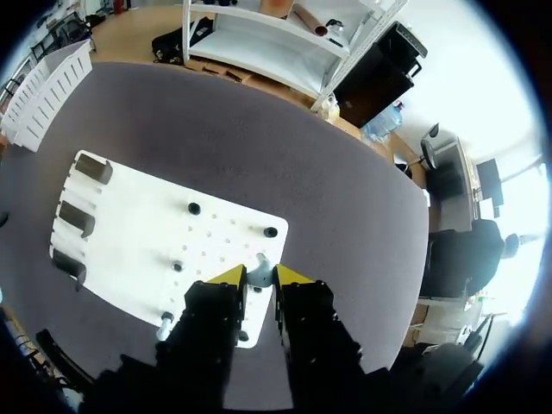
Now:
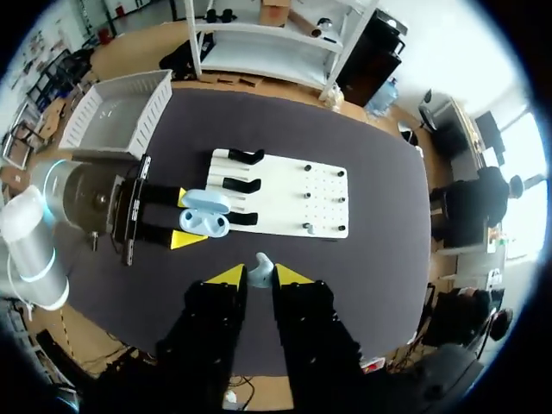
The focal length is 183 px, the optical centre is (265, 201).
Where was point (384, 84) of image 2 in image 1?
[388, 106]
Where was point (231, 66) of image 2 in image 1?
[221, 56]
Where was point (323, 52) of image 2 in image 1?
[327, 59]
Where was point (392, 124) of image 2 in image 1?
[388, 154]
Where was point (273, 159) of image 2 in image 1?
[137, 178]
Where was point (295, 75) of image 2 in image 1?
[289, 77]
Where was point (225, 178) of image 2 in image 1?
[61, 204]
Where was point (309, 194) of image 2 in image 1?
[175, 266]
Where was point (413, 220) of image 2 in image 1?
[394, 308]
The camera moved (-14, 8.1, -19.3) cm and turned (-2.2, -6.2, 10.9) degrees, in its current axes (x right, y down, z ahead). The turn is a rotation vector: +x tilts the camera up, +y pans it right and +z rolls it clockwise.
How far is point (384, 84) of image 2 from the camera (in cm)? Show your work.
In image 1: (388, 106)
Lens distortion: too large to triangulate
Depth ≈ 112.1 cm
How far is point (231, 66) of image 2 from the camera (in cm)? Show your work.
In image 1: (221, 56)
Lens distortion: too large to triangulate
Depth ≈ 119.1 cm
